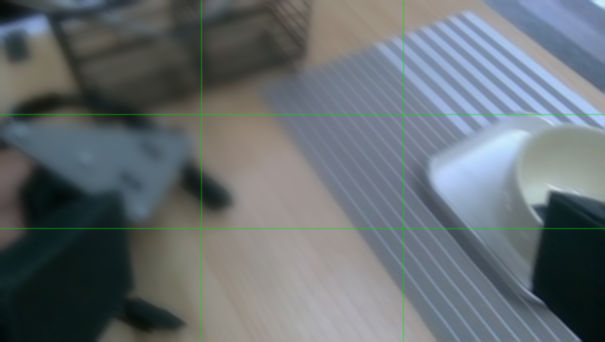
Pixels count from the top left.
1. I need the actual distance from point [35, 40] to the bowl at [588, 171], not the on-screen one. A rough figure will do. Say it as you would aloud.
Fifty-four centimetres.
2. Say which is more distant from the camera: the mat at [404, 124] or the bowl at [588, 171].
The mat.
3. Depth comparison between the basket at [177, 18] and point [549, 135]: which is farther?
The basket at [177, 18].
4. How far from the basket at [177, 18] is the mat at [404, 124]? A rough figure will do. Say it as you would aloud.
Twenty-four centimetres.
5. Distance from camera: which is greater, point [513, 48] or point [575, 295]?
Point [513, 48].
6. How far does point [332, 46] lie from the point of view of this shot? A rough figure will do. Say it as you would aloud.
Forty-six centimetres.
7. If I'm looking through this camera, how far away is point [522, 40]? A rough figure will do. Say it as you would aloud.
Forty-nine centimetres.
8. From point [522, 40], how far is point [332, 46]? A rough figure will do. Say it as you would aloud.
Twenty-three centimetres.
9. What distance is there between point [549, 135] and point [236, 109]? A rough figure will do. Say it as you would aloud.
Twenty-seven centimetres.
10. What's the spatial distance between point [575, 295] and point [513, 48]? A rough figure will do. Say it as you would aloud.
Forty-eight centimetres.
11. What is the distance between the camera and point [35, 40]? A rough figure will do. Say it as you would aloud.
Forty-three centimetres.
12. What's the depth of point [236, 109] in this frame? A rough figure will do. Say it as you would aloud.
Thirty-nine centimetres.
